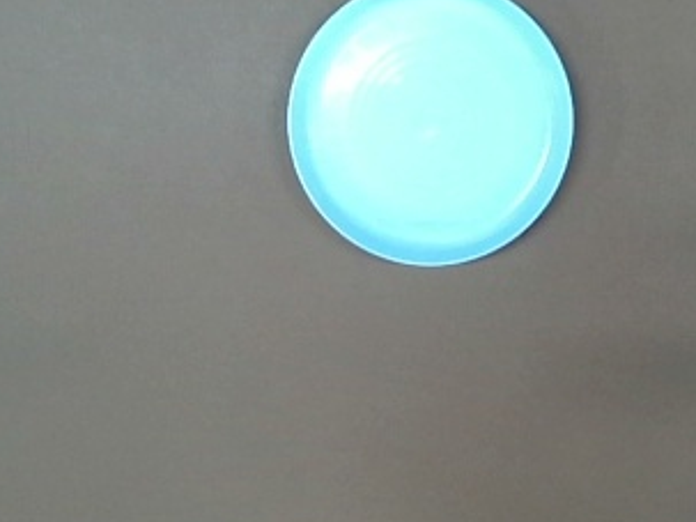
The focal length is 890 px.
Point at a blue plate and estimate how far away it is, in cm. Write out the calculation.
Position in the image: (428, 104)
Edges: (288, 121), (573, 121)
Size in the image = 573 - 288 = 285 px
Physical size ≈ 18.6 cm
Distance from the camera = focal length * physical size / size in the image = 890 * 18.6 / 285 = 58.1 cm
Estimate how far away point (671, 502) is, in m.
0.627
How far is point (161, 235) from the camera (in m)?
0.617
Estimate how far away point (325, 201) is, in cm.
59.2
